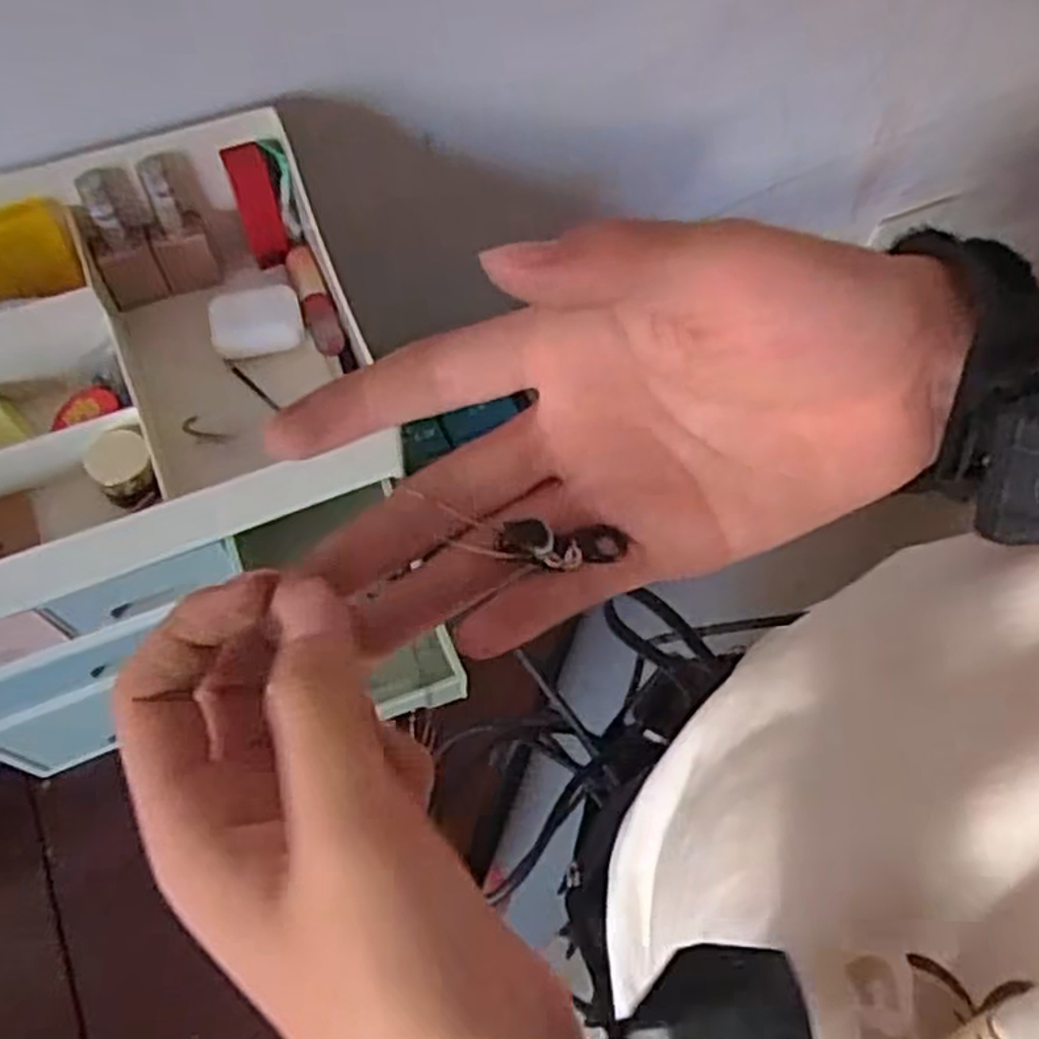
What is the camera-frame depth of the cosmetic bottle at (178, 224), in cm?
51.8
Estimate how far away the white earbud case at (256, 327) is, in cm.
52.2
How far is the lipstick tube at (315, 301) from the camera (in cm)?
54.1
